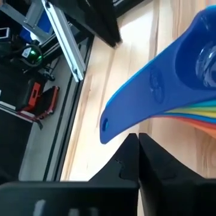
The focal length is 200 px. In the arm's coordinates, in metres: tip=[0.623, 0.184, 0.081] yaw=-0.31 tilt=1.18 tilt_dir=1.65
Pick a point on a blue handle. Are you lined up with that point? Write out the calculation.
Blue handle: at (126, 111)
Going straight down, the gripper lands at: (191, 175)
Offset right in the picture ~ -0.010 m
Offset up in the picture ~ 0.030 m
Picture right, in the arm's axes = (cos(yaw), sin(yaw)) = (cos(-0.31), sin(-0.31)) = (0.952, -0.305)
Picture up, in the arm's axes = (-sin(yaw), cos(yaw)) = (0.305, 0.952)
Move = offset right * picture right + offset up * picture up = -0.010 * (0.952, -0.305) + 0.030 * (0.305, 0.952) = (0.000, 0.032) m
Target = tip + move = (0.623, 0.184) + (0.000, 0.032) = (0.623, 0.216) m
Distance to move = sqrt(0.000**2 + 0.032**2) = 0.032 m
Lined up (within 0.02 m)? 0.032 >= 0.02, so no
